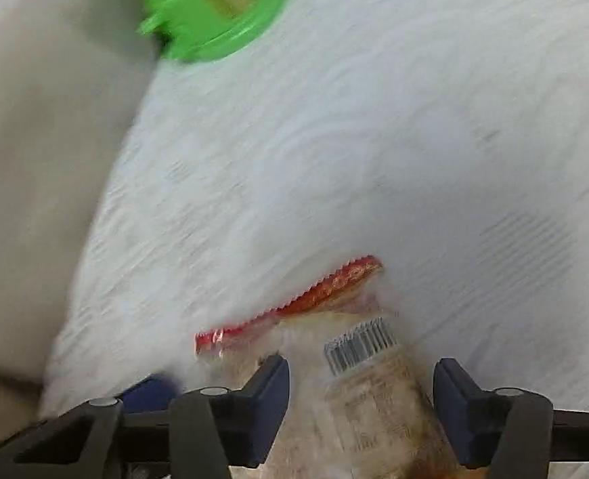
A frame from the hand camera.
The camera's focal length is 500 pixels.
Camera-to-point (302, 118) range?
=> 246 millimeters
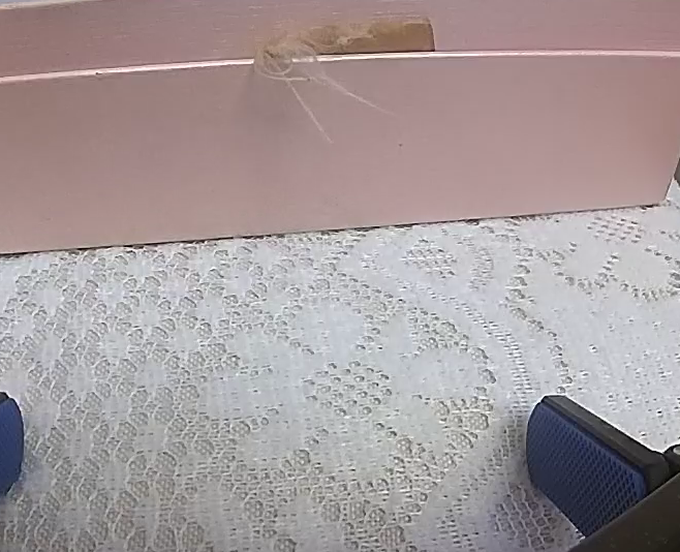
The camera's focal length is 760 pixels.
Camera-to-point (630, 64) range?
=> 173 millimeters
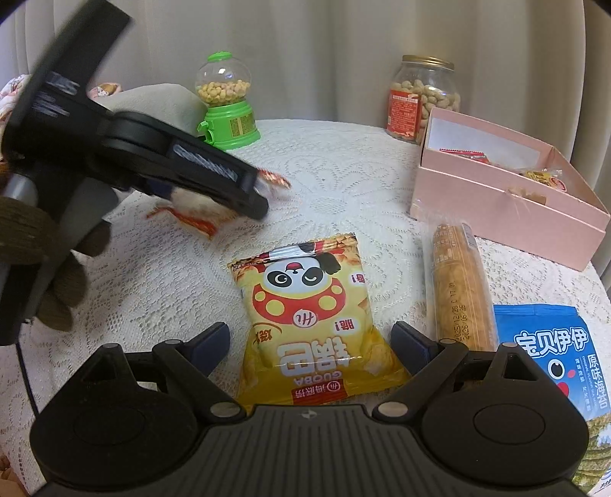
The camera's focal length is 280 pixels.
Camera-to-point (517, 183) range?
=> 183 millimeters
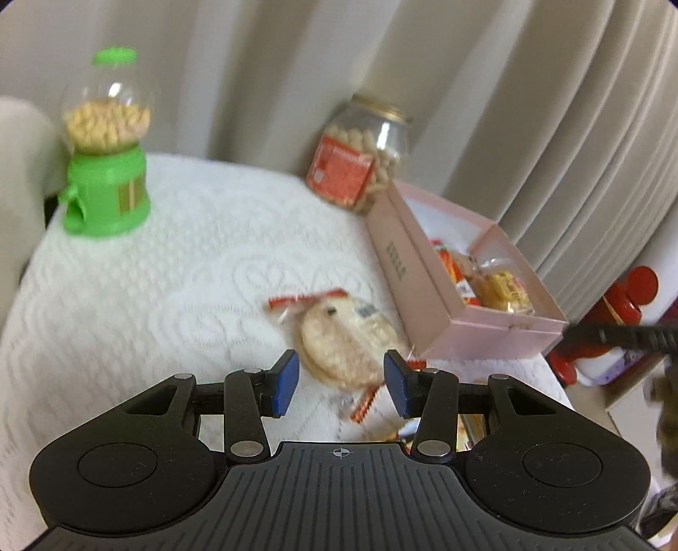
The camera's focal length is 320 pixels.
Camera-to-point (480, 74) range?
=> 365 millimeters
